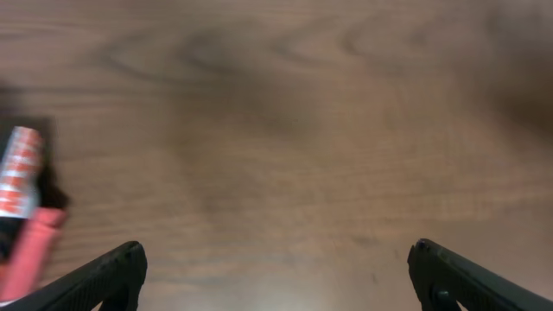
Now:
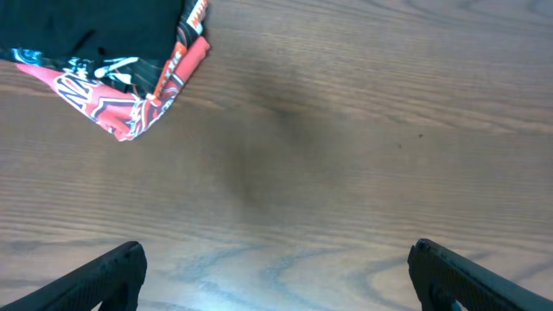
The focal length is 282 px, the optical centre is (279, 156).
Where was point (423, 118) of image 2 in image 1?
[396, 226]
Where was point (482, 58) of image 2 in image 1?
[450, 114]
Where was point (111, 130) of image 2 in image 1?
out of view
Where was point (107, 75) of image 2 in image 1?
out of view
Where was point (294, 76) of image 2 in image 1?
[213, 214]
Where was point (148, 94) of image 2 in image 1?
out of view
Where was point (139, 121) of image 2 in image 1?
out of view
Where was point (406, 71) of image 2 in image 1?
[364, 160]
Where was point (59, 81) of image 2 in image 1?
out of view
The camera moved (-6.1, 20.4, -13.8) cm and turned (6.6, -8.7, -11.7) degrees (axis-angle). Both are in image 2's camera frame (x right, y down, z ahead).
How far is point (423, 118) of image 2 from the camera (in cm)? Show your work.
Match in image 1: (396, 226)
Lens distortion: small
With the camera's turn undone = (396, 226) rotated by (-6.6, 8.7, 11.7) degrees = (433, 299)
Shift in y = 299 - 118 = 181 px
Pixels from centre = 299 - 156 = 143 px
Depth = (focal length * move down - pixels from centre * move ahead) / shift = (282 * 20.4 - 143 * (-13.8)) / 181 = (5752.8 - (-1973.4)) / 181 = 7726.2 / 181 = 42.7 cm
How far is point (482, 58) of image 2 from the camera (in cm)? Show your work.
Match in image 1: (450, 114)
Lens distortion: small
With the camera's turn undone = (450, 114) rotated by (-6.6, 8.7, 11.7) degrees = (516, 188)
Shift in y = 188 - 58 = 130 px
Pixels from centre = 188 - 156 = 32 px
Depth = (focal length * move down - pixels from centre * move ahead) / shift = (282 * 20.4 - 32 * (-13.8)) / 130 = (5752.8 - (-441.6)) / 130 = 6194.4 / 130 = 47.6 cm
